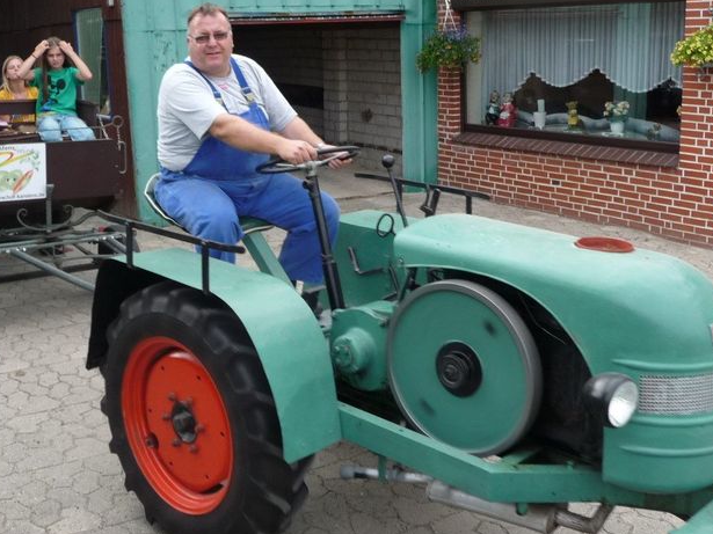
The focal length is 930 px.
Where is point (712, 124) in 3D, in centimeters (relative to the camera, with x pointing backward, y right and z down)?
(-742, 282, -113)

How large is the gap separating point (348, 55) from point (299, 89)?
5.63ft

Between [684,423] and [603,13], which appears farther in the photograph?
[603,13]

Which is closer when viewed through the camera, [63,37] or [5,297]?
[5,297]

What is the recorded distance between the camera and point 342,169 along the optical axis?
40.3 ft

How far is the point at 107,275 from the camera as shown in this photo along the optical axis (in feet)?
11.8

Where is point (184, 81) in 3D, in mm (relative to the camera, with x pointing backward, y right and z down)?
(-3502, -649, -701)

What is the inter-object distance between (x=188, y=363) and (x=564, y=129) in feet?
21.6

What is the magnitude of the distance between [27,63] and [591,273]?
5982 millimetres

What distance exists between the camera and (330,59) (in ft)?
38.7

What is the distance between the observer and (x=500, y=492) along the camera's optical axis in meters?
2.61

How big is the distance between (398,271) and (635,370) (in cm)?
124

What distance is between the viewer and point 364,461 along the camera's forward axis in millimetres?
3983

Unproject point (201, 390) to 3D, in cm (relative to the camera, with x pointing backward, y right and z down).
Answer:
(-318, -53, 42)

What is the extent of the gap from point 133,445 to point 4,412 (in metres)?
1.39

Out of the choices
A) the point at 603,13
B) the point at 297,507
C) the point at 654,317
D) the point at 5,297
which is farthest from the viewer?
the point at 603,13

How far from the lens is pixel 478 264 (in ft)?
8.77

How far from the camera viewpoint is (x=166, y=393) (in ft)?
10.9

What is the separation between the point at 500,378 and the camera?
2629 mm

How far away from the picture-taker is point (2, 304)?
642 centimetres

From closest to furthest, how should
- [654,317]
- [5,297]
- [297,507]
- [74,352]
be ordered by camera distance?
1. [654,317]
2. [297,507]
3. [74,352]
4. [5,297]

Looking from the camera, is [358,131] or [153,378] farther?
[358,131]

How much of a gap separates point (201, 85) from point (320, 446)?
148 centimetres
